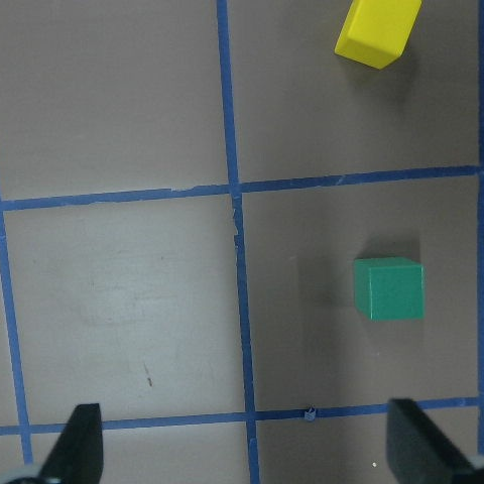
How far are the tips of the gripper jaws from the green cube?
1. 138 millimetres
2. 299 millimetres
2. 299 millimetres
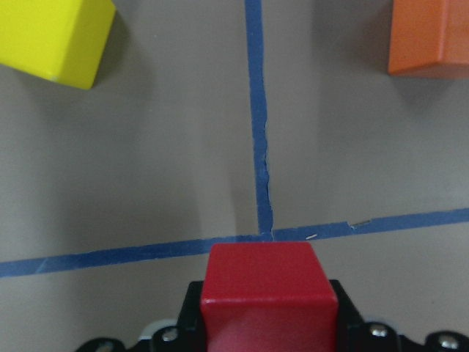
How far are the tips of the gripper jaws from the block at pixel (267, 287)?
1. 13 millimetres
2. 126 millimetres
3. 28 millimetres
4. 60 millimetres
3. 28 millimetres
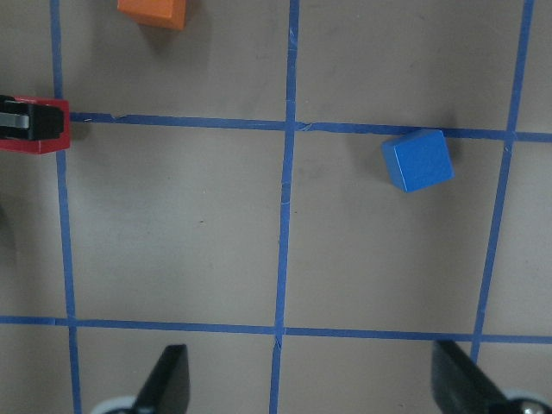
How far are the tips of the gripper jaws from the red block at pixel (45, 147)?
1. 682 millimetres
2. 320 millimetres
2. 320 millimetres
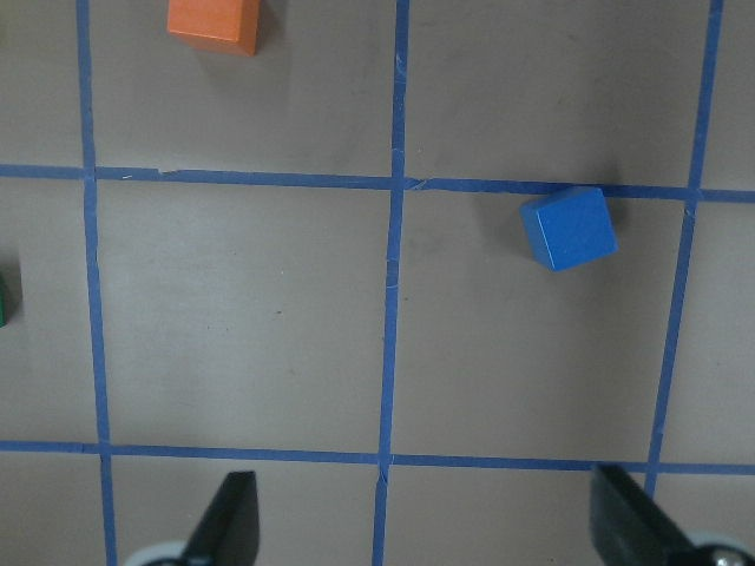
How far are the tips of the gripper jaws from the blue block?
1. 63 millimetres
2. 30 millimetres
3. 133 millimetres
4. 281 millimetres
4. 281 millimetres
